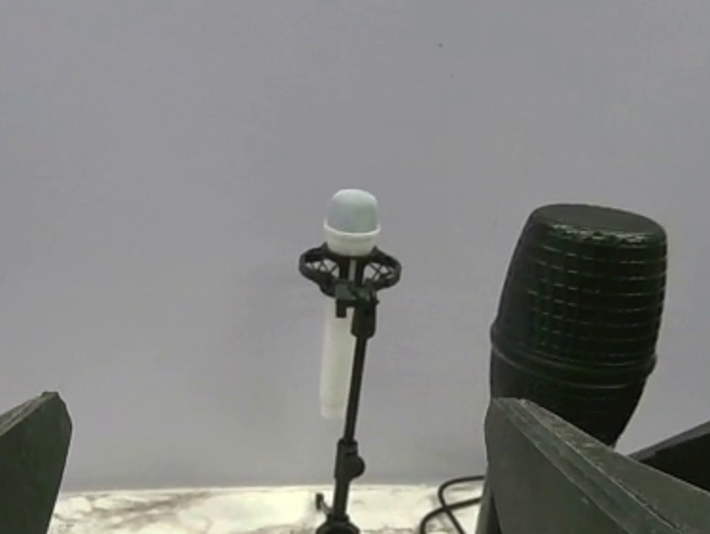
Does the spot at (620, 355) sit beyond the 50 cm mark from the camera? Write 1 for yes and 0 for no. 0
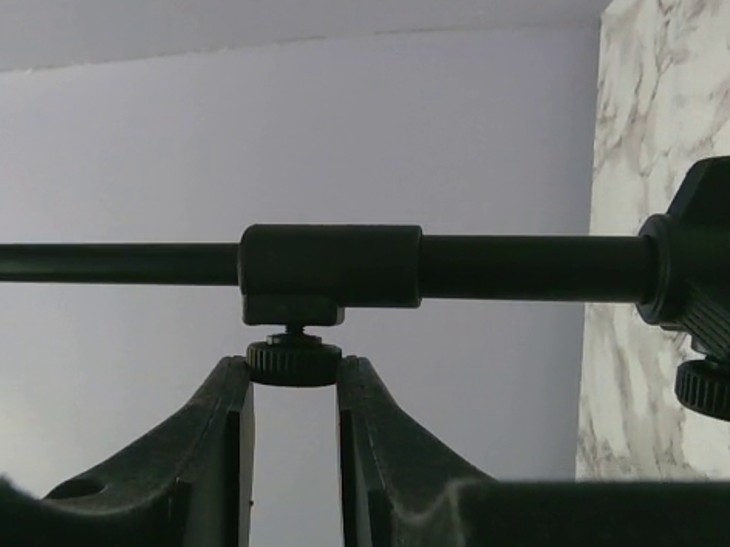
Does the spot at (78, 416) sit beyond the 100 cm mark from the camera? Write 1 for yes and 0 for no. 0
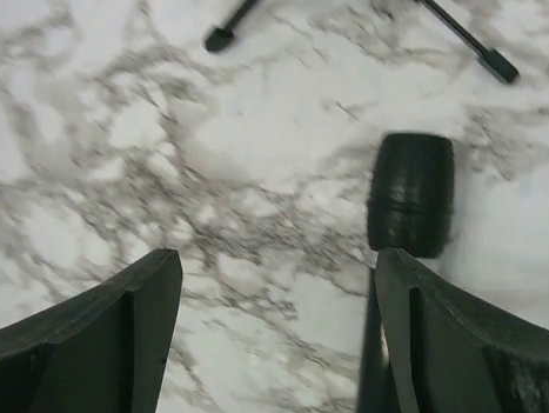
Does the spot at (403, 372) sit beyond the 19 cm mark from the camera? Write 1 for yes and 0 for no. 0
